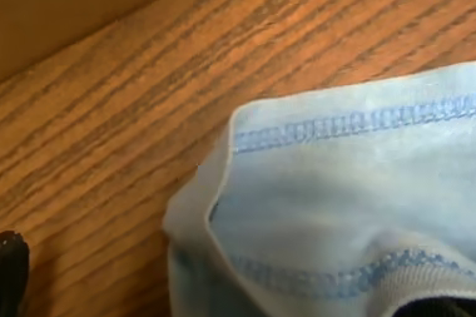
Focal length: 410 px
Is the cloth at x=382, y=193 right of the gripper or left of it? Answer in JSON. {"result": "right"}
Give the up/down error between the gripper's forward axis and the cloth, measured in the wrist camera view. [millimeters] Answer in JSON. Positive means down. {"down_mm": -7}
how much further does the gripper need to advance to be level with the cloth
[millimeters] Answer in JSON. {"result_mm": 14}
